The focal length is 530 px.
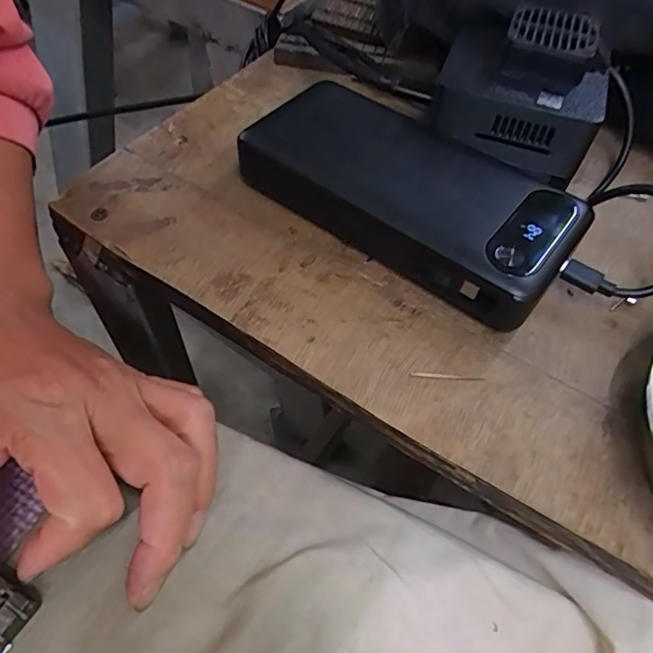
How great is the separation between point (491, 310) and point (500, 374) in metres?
0.026

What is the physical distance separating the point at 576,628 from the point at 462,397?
0.301 ft

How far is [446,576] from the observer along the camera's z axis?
7.66 inches

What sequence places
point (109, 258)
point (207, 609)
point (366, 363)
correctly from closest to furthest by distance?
point (207, 609) → point (366, 363) → point (109, 258)

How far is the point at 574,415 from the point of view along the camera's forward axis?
0.659ft

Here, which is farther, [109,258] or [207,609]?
[109,258]

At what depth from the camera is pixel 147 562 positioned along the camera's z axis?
0.567 feet

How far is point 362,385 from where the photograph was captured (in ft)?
0.675

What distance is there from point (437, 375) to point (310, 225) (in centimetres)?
9.6

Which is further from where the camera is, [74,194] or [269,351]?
[74,194]

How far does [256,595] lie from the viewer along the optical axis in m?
0.184

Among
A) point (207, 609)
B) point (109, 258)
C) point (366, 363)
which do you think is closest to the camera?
point (207, 609)

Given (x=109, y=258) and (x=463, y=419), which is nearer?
(x=463, y=419)

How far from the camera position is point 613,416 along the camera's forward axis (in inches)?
7.92

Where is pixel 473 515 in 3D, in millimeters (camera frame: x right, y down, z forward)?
(67, 86, 241)

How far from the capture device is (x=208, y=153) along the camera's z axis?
283 millimetres

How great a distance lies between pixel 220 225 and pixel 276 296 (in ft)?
0.172

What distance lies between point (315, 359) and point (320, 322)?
1.8cm

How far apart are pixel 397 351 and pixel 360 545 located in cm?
7.6

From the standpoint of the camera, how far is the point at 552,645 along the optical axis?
0.189 metres

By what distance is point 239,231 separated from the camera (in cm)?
25.1

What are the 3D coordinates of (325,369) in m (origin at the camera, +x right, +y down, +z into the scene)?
(0.000, 0.017, 0.208)

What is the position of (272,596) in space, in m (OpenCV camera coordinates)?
(-0.019, 0.094, 0.183)
